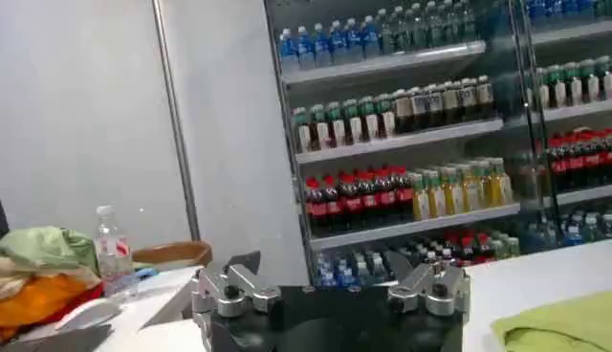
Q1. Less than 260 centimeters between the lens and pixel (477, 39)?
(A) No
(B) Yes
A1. B

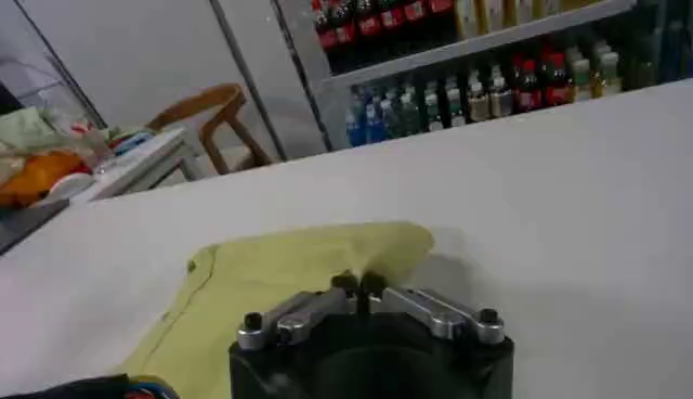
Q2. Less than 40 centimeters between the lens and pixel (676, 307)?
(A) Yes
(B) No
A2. A

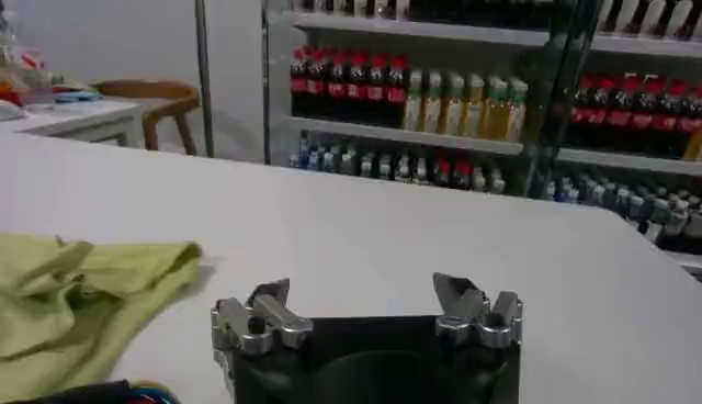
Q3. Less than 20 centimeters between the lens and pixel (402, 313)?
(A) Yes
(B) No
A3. B

